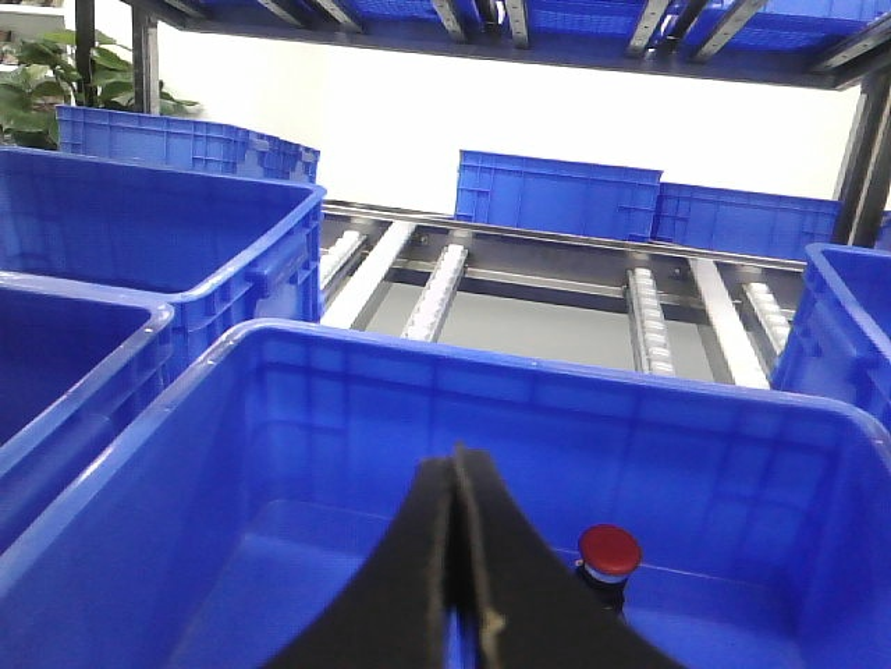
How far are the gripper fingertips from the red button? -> 35.4 centimetres.
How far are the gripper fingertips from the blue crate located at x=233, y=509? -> 42.4 centimetres.
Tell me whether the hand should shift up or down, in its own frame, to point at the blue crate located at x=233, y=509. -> Down.
